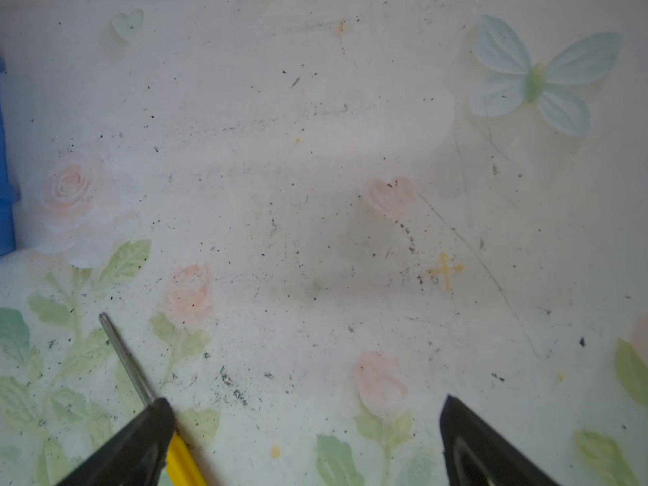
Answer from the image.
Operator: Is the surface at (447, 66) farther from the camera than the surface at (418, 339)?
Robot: Yes
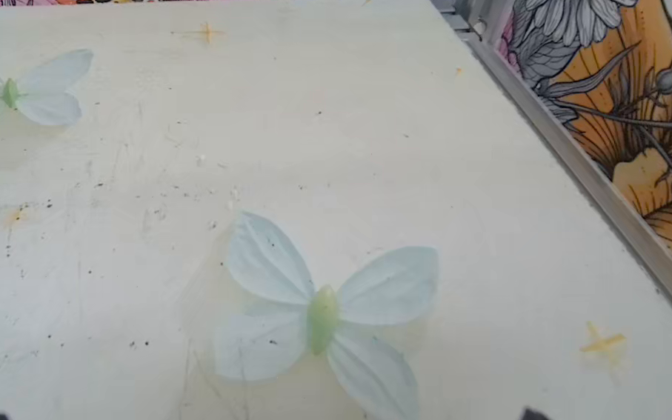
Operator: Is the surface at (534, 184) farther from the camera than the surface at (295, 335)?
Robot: Yes
